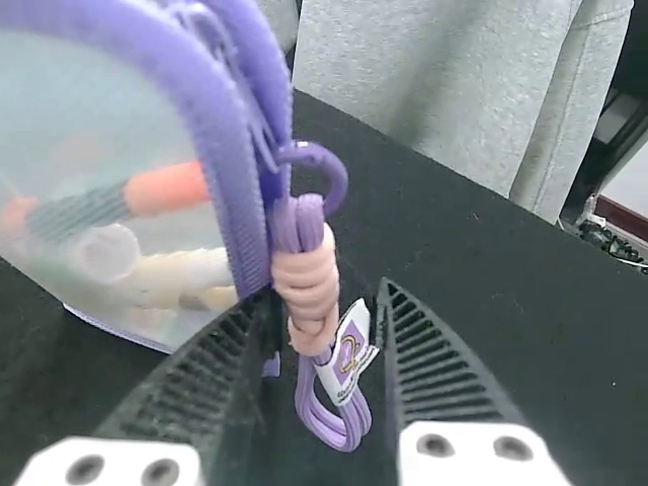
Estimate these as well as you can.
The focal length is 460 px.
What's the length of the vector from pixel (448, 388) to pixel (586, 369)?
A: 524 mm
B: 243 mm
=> B
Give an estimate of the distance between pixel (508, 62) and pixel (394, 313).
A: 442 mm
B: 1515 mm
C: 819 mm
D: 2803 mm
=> A
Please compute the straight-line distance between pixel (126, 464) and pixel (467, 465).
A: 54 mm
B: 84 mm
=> A
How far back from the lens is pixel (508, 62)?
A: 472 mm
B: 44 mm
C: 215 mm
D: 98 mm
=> A
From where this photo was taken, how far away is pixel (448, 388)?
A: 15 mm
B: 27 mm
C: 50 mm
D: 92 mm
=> D
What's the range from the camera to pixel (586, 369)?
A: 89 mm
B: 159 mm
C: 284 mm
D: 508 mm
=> C
